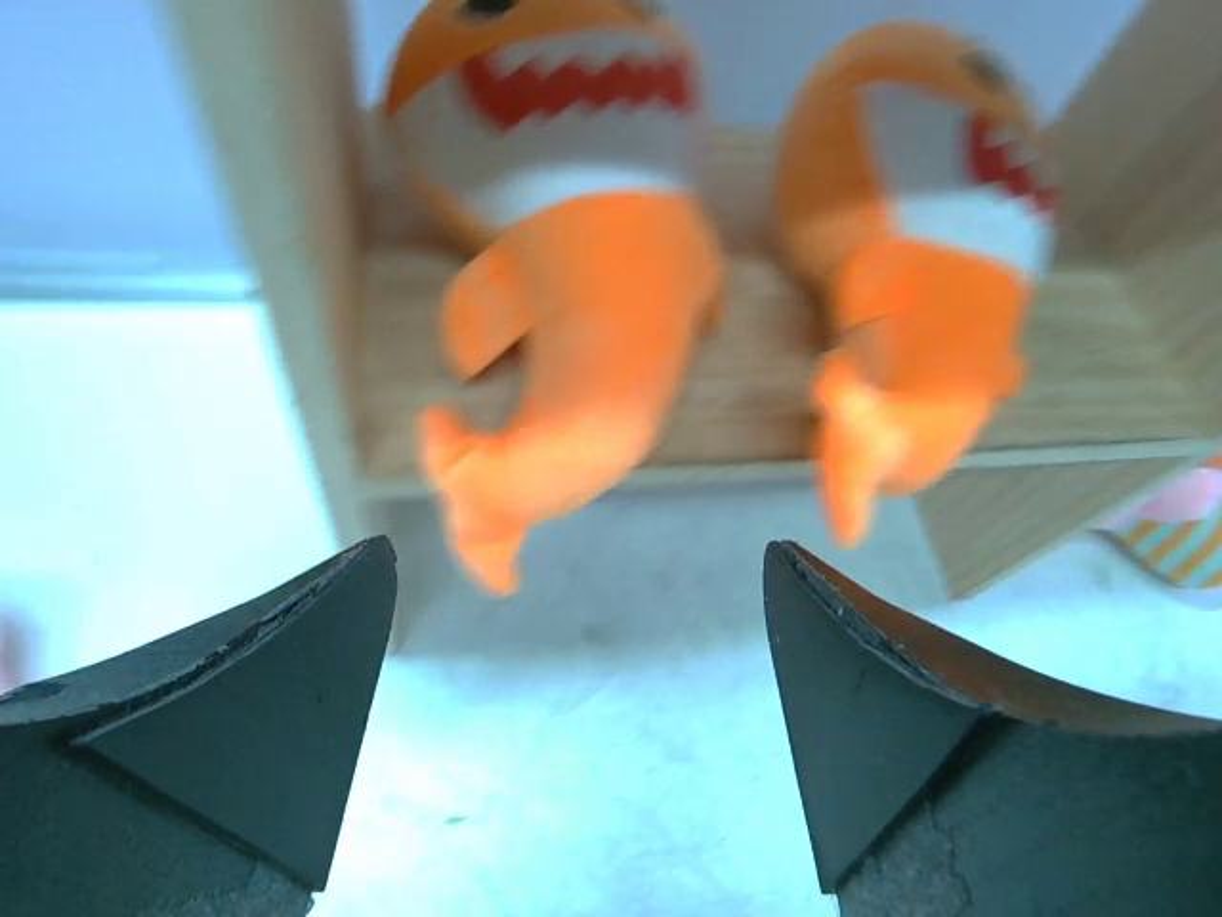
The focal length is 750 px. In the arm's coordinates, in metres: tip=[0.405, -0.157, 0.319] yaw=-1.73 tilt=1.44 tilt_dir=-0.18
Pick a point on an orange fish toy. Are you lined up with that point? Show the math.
Orange fish toy: pixel (545, 115)
Spot straight below the gripper: (490, 787)
Offset right in the image ≈ -0.015 m, after correcting for the viewing angle (in raw pixels, the point is right of the landing spot)
Offset up in the image ≈ 0.152 m
Image right, in the arm's axes = (cos(yaw), sin(yaw)) = (cos(-1.73), sin(-1.73)) = (-0.159, -0.987)
Image up, in the arm's axes = (-sin(yaw), cos(yaw)) = (0.987, -0.159)
Move = offset right * image right + offset up * image up = -0.015 * (-0.159, -0.987) + 0.152 * (0.987, -0.159) = (0.152, -0.009) m
Target = tip + move = (0.405, -0.157) + (0.152, -0.009) = (0.557, -0.166) m
Length of the move = sqrt(0.152^2 + (-0.009)^2) = 0.152 m
Lined up (within 0.02 m)? 0.152 >= 0.02, so no
